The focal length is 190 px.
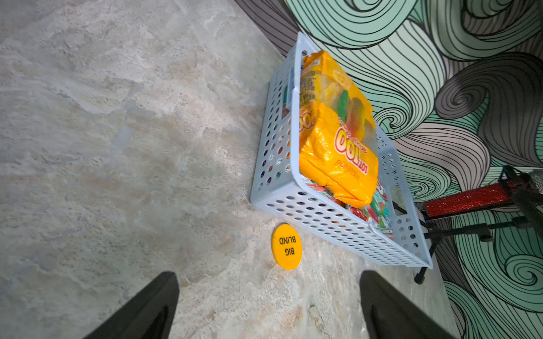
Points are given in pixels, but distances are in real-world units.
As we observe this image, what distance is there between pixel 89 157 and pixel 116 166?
1.7 cm

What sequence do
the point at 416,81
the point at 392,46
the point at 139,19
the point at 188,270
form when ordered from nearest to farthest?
the point at 188,270 < the point at 139,19 < the point at 392,46 < the point at 416,81

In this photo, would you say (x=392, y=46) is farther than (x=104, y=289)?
Yes

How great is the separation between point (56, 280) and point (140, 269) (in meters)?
0.04

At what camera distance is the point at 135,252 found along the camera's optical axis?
5.47 inches

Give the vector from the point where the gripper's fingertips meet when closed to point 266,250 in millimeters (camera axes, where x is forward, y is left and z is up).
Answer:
(119, 2, -32)

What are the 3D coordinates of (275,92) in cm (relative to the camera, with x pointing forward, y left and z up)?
(28.7, -1.2, 11.3)

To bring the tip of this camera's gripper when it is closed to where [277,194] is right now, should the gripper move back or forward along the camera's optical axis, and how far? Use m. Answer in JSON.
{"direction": "forward", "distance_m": 0.090}

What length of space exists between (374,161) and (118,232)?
0.28 m

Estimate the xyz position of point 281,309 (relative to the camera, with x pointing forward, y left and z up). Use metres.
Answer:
(0.203, -0.014, -0.137)

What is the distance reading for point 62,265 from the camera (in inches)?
4.52

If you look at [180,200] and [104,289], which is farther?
[180,200]

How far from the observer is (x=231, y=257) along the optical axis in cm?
18.6

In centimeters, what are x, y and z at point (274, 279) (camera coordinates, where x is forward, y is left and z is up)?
(20.9, -0.7, -11.1)

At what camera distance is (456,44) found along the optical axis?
39.0cm

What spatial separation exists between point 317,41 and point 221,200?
1.334ft

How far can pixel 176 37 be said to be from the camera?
0.24 metres

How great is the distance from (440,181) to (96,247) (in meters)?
0.91

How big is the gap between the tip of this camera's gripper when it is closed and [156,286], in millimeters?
50

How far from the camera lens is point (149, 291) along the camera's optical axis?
78 millimetres

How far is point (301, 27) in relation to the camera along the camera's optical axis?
16.06 inches

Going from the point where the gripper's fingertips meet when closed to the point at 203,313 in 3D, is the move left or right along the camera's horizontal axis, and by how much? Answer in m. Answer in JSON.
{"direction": "left", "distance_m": 0.052}

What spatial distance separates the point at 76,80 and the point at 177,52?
11.0 centimetres

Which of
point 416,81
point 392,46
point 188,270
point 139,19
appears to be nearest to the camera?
point 188,270

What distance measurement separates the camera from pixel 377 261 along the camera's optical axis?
34.6 cm

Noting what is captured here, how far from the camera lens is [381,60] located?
1.421ft

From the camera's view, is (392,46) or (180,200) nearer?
(180,200)
